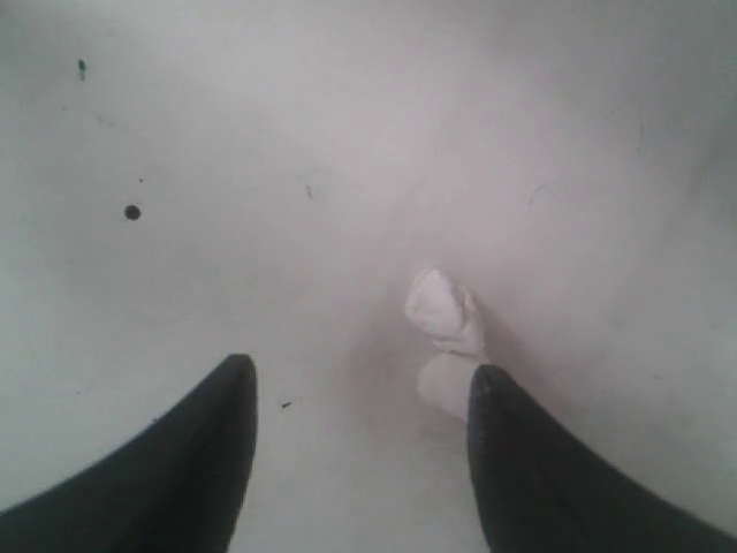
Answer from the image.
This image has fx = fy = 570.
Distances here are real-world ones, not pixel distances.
The distance from pixel [337, 256] to pixel [318, 487] is 0.076 meters.
Pixel [580, 88] sits 0.179 meters from the camera.
In camera coordinates, pixel [396, 149] has a depth of 0.175 meters.
Pixel [318, 487] is at a depth of 0.185 meters.
